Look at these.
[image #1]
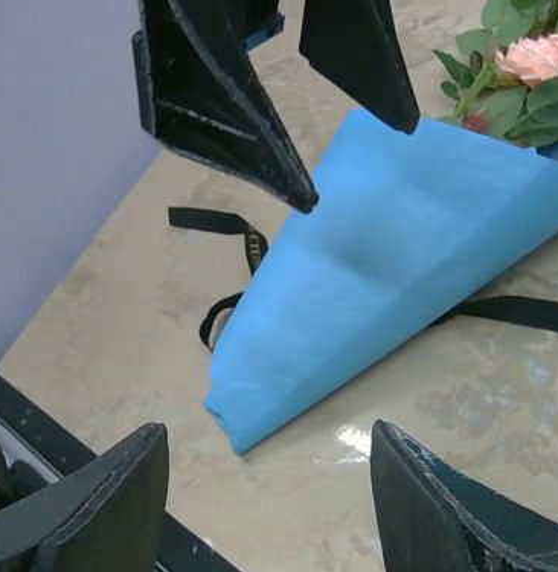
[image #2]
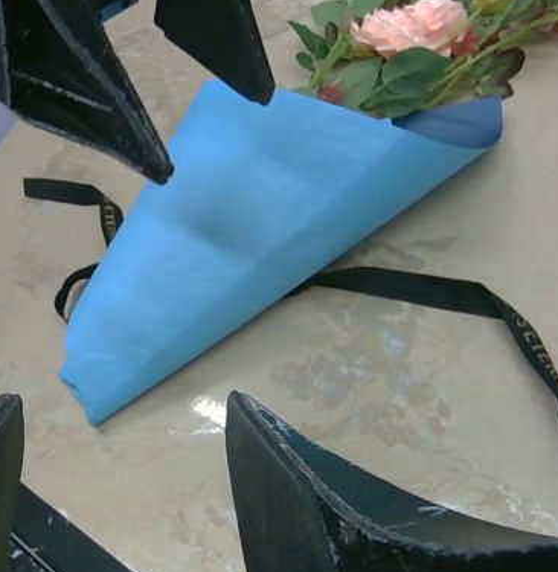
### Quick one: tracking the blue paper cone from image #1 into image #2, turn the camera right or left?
left

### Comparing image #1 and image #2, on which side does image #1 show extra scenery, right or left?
left

